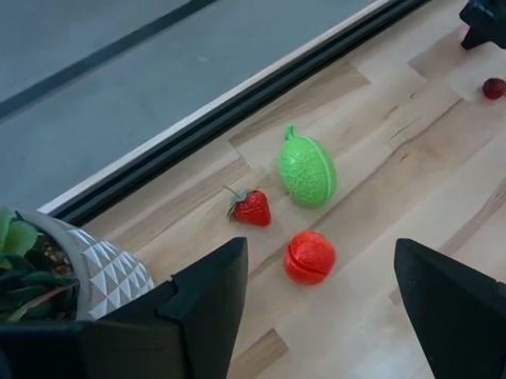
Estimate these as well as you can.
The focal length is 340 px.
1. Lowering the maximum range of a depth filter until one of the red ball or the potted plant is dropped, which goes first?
The red ball
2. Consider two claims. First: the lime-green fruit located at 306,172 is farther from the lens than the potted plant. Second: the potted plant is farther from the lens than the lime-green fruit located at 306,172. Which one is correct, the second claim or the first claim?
The first claim
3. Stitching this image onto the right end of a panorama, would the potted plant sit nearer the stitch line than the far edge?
Yes
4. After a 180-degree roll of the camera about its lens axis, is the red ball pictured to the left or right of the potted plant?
Left
